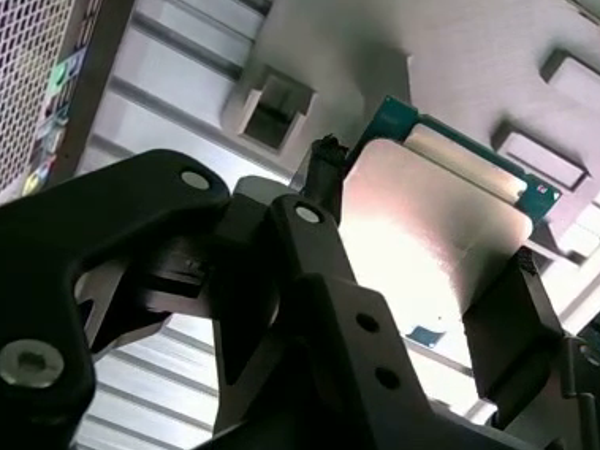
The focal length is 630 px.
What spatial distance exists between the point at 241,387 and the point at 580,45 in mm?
299

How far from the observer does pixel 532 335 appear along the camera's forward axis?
5.03 inches

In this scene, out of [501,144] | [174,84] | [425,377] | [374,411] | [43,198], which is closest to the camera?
[374,411]

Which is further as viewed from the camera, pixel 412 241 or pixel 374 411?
pixel 412 241

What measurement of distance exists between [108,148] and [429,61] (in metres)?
0.197

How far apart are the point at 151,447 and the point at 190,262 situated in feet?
1.538

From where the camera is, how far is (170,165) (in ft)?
0.370

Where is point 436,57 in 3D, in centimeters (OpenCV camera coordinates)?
(7.4, -9.0, 33.8)

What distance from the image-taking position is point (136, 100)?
376mm

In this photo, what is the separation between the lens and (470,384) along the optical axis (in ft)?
1.510

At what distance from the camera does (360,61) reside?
344 millimetres

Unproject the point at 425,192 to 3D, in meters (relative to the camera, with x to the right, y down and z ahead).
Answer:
(0.029, -0.008, 0.146)

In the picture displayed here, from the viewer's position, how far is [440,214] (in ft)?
0.480

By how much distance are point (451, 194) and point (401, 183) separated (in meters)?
0.012

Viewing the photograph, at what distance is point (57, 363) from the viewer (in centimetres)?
6.8

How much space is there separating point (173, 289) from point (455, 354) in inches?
14.76

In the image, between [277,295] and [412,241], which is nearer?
[277,295]

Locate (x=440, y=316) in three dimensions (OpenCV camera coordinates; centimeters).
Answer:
(3.5, 2.2, 15.1)

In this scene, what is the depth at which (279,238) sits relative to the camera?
0.346 ft

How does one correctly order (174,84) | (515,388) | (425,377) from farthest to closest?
(425,377) > (174,84) > (515,388)

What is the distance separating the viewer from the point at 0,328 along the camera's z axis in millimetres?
69

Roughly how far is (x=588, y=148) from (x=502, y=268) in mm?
241

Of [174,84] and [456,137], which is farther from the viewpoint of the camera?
[174,84]
